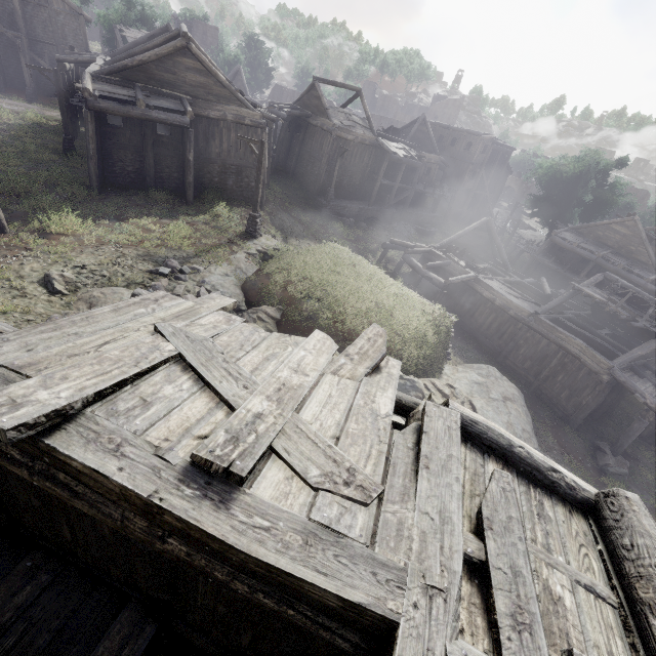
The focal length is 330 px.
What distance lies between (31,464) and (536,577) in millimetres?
4367

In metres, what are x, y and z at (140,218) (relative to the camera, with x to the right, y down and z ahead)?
(-9.18, -5.36, 16.09)

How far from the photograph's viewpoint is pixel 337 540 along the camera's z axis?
236 cm

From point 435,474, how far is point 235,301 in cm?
423

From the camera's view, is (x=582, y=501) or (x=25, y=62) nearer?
(x=582, y=501)

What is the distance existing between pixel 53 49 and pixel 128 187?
29.3 meters

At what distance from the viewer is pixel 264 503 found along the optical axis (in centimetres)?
246

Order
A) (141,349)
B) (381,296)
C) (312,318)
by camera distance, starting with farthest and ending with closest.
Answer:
1. (381,296)
2. (312,318)
3. (141,349)

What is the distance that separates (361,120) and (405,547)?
35.6 meters

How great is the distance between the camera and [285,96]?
61469 mm

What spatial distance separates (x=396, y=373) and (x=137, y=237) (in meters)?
14.7

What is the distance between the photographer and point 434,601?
2.17m

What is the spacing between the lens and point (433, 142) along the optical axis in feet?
119

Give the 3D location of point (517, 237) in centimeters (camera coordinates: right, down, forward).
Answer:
(2969, -1424, 5150)

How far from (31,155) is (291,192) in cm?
1882

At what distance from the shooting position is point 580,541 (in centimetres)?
328

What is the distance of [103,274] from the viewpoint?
1186cm

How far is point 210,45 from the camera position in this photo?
5581cm

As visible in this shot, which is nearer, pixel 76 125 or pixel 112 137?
pixel 112 137

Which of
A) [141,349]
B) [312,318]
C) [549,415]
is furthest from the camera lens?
[549,415]

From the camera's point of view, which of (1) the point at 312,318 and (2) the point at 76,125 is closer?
(1) the point at 312,318

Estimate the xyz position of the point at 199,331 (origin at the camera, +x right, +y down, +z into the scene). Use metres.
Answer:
(-1.72, 0.05, 4.39)

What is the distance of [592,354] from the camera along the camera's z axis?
16859mm
